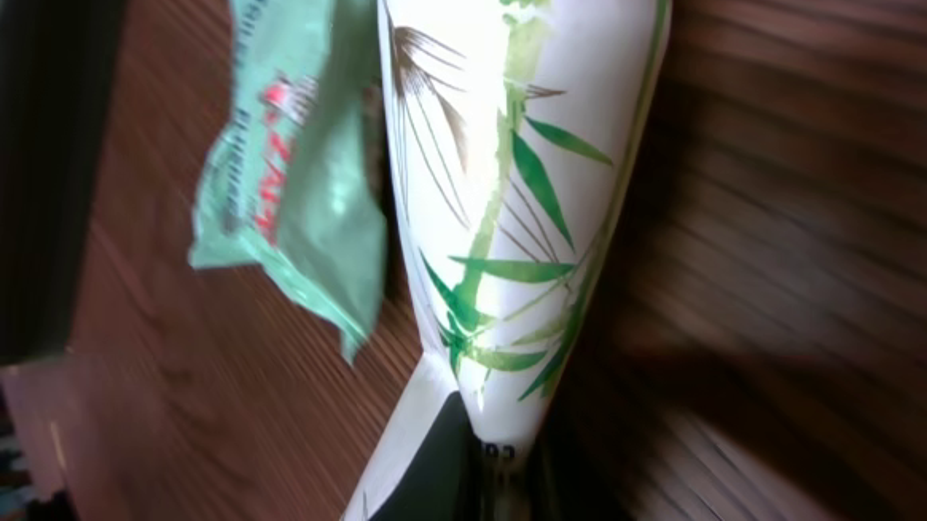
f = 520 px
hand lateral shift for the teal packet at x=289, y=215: left: 0.05 m
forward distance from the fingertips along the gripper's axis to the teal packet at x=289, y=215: 0.04 m
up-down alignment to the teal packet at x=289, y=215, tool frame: up: 0.02 m
